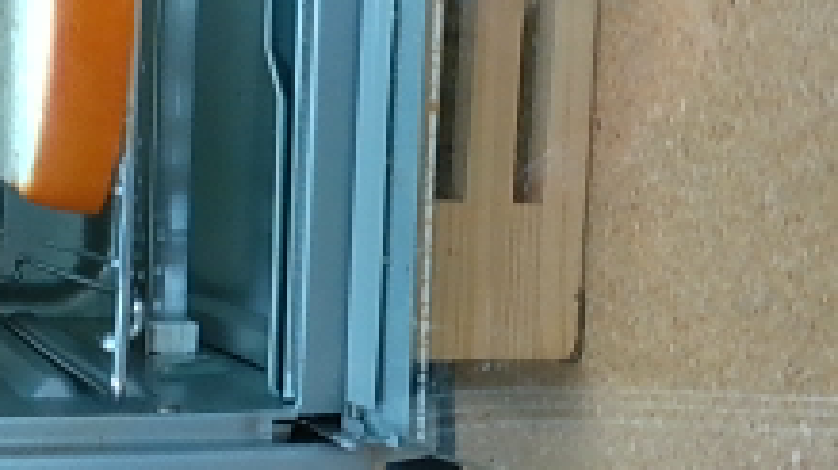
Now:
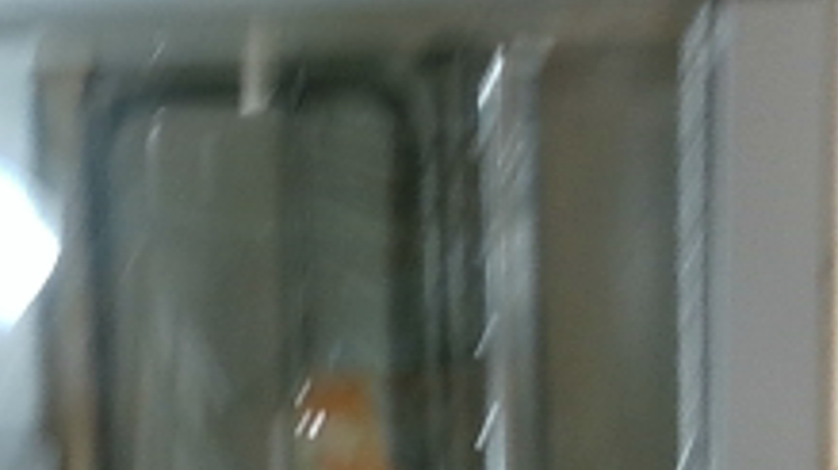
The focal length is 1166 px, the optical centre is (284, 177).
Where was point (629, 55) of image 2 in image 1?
out of view
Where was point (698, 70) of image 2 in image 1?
out of view
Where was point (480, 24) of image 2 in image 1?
out of view
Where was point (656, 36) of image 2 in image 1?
out of view
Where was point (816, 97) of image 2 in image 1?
out of view
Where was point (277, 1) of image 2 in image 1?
out of view
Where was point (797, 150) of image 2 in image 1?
out of view
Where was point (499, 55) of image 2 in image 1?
out of view
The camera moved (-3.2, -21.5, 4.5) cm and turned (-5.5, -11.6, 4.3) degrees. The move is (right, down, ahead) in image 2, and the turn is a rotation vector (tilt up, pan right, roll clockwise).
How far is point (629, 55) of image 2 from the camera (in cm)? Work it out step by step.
In image 1: out of view, so can't triangulate
Estimated depth: about 23.2 cm
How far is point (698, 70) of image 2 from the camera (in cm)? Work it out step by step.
In image 1: out of view, so can't triangulate
Estimated depth: about 23.0 cm
